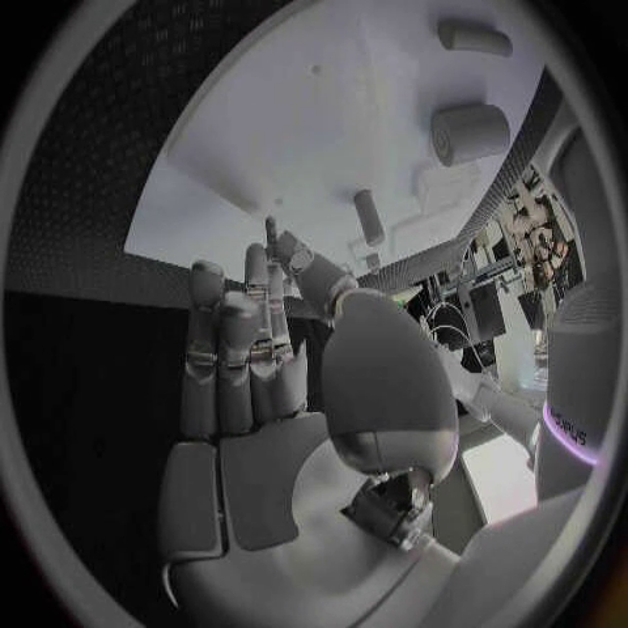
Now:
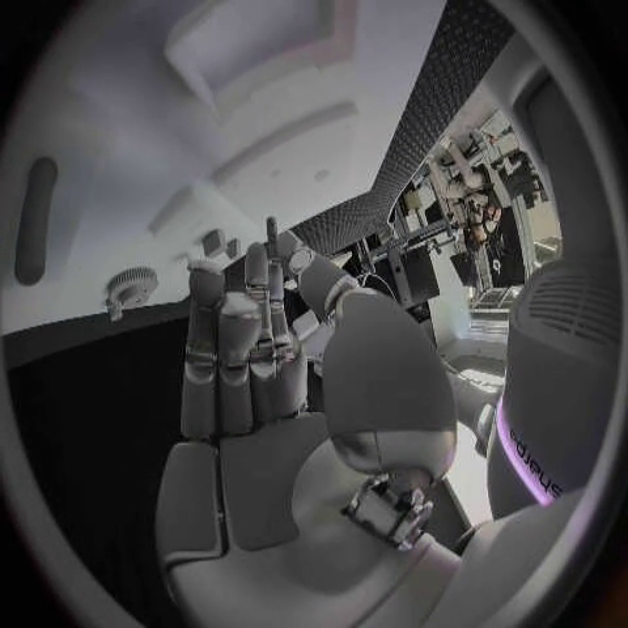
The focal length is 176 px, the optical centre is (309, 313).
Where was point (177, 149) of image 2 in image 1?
[390, 212]
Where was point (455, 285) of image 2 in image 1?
[522, 327]
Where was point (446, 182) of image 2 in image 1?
[512, 216]
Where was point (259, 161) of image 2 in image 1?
[414, 223]
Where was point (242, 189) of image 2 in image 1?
[399, 234]
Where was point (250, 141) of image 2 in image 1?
[415, 214]
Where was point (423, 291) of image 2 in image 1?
[490, 328]
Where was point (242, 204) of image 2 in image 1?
[394, 242]
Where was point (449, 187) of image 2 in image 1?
[515, 222]
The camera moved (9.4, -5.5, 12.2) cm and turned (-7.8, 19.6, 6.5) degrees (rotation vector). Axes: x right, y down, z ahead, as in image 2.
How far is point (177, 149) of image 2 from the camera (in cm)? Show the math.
In image 1: (390, 212)
Lens distortion: too large to triangulate
Estimated depth: about 6.5 cm
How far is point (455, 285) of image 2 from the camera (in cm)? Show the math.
In image 1: (522, 327)
Lens distortion: too large to triangulate
Estimated depth: about 266.4 cm
